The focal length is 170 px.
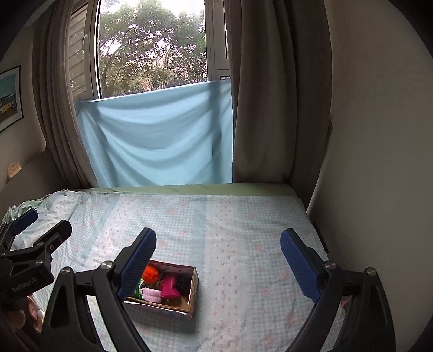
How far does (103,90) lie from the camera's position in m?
0.883

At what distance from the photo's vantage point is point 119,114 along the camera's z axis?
979 millimetres

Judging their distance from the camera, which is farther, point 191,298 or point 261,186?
point 261,186

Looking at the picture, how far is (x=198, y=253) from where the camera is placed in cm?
66.7

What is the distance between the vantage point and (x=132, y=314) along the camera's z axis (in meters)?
0.418

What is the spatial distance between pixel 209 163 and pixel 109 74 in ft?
3.497

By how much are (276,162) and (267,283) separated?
66.4cm

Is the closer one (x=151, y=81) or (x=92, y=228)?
(x=92, y=228)

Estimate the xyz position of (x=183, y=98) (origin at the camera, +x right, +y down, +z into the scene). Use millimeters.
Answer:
(-219, -559, 951)

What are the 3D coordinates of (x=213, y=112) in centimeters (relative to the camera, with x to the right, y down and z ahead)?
(-2.4, -47.3, 100.8)

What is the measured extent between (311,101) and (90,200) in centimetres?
154.5

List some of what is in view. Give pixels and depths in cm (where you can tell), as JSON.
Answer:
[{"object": "box", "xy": [194, 291], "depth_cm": 46.2}, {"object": "wall", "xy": [379, 135]}]

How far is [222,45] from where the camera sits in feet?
2.456

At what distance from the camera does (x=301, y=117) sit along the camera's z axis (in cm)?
78.1

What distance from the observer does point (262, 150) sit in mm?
906

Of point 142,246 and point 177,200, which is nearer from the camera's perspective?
point 142,246

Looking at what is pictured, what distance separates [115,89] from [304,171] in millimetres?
1428

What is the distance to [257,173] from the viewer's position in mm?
1017
